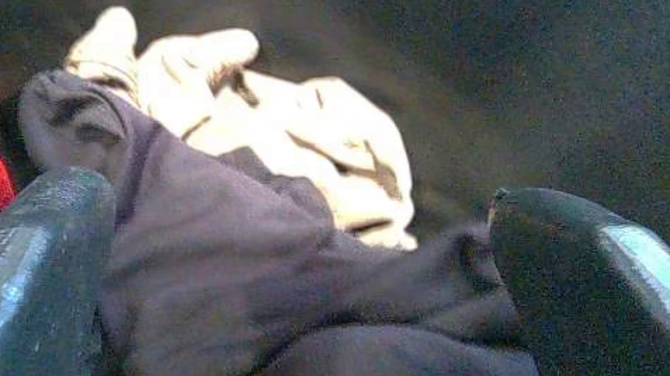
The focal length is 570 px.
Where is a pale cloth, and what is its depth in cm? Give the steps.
Location: (312, 129)
Edge pixels: (98, 20), (409, 192)
Size in the image = √((409 - 98)² + (192 - 20)²) = 355 px
Actual size ≈ 18.0 cm
Distance = focal length · actual size / size in the image = 570 · 18.0 / 355 = 28.9 cm
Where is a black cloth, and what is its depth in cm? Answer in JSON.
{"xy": [246, 286], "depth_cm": 20.8}
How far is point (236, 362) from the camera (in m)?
0.194
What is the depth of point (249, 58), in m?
0.323
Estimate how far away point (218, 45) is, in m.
0.318
